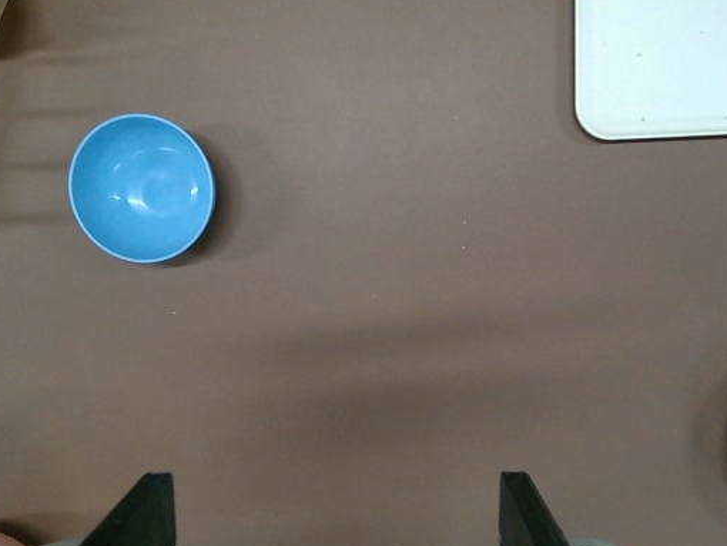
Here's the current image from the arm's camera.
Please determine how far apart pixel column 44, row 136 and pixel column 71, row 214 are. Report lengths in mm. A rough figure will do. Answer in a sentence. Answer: Measured point to point, pixel column 44, row 136 and pixel column 71, row 214 are 81 millimetres apart.
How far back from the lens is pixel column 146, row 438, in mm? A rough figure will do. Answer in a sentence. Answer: Seen from the camera, pixel column 146, row 438 lies at a depth of 586 millimetres.
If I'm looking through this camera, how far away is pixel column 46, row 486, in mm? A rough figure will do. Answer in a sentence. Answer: The camera sees pixel column 46, row 486 at a depth of 598 millimetres.
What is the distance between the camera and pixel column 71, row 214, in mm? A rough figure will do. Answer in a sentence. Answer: Pixel column 71, row 214 sits 561 millimetres from the camera.
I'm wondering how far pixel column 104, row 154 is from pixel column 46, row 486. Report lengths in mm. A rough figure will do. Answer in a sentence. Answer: The 3D distance between pixel column 46, row 486 and pixel column 104, row 154 comes to 366 millimetres.
